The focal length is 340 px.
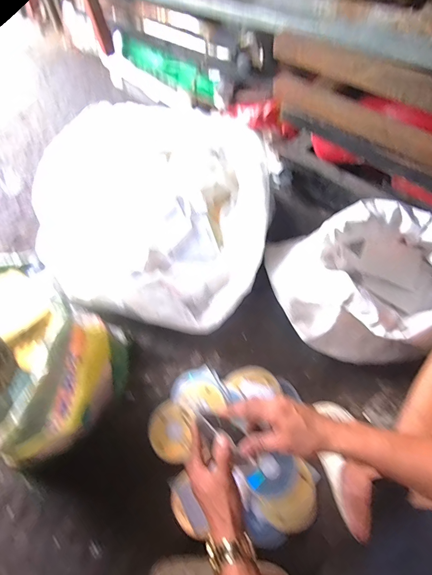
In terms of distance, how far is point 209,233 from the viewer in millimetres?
799

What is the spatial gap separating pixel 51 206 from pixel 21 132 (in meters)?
0.711

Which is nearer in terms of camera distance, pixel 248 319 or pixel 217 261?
pixel 217 261

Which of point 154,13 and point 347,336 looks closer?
point 347,336

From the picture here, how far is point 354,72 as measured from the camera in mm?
645

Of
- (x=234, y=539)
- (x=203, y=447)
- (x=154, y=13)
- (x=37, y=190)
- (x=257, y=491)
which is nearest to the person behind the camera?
(x=234, y=539)

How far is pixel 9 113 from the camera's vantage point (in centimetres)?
133.1

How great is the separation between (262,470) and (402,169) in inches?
27.15

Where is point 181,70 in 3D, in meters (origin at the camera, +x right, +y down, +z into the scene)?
(-0.104, -0.660, 1.026)

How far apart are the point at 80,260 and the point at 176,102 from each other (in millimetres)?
690

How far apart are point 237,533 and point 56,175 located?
2.599 feet

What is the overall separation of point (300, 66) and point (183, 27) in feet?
1.358

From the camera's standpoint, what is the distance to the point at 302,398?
2.646ft

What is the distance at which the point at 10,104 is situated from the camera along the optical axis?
1.357m

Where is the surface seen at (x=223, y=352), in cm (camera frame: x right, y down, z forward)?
(1.9, 16.8, 86.5)

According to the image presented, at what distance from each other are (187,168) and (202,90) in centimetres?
31.9

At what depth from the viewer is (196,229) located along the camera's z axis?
0.796 meters

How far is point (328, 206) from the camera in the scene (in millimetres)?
1020

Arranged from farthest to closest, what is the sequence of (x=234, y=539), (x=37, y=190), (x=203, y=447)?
(x=37, y=190)
(x=203, y=447)
(x=234, y=539)

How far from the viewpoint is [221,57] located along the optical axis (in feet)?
3.049

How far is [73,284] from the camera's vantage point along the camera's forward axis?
0.829 metres

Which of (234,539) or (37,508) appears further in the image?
(37,508)

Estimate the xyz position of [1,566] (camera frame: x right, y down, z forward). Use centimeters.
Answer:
(-42.5, 55.4, 66.9)
